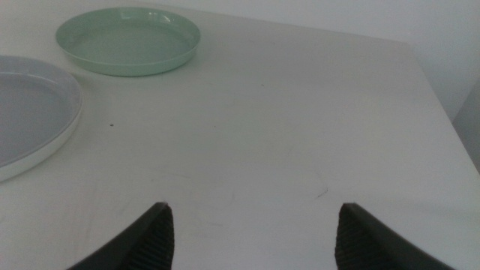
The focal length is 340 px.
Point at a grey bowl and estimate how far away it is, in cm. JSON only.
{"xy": [31, 112], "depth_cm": 33.3}
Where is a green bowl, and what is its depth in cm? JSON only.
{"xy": [128, 39], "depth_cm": 47.9}
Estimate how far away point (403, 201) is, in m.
0.30
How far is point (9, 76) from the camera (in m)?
0.38
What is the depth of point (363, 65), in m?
0.50
